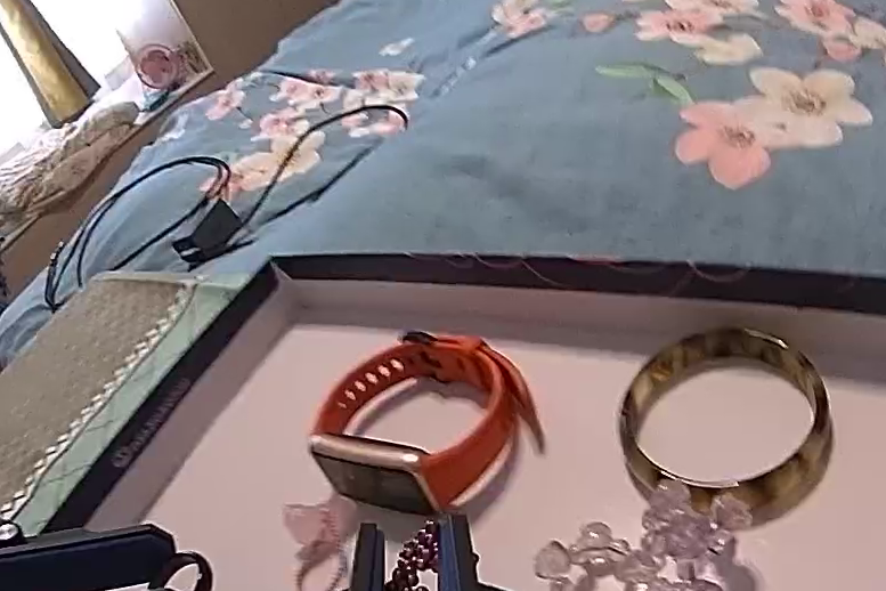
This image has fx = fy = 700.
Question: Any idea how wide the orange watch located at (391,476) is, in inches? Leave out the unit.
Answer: 2.7

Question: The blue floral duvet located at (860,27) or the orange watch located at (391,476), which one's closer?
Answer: orange watch

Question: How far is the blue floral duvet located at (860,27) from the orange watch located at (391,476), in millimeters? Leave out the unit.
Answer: 589

